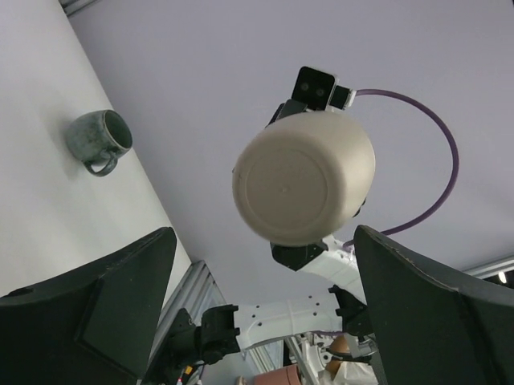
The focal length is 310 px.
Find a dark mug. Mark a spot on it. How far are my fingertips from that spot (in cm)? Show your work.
Where the fingertips would meet: at (263, 233), depth ≈ 14.9 cm
Dark mug: at (99, 138), depth ≈ 53.4 cm
Forward = object depth - fingertip depth = 53.4 - 14.9 = 38.5 cm
Right of the fingertips ≈ -27.9 cm
Down from the fingertips ≈ -11.3 cm
Distance = √(forward² + right² + down²) = √(38.5² + (-27.9)² + (-11.3)²) = 48.9 cm
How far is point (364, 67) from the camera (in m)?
0.724
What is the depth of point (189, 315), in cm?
72.4
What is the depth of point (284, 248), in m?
0.398
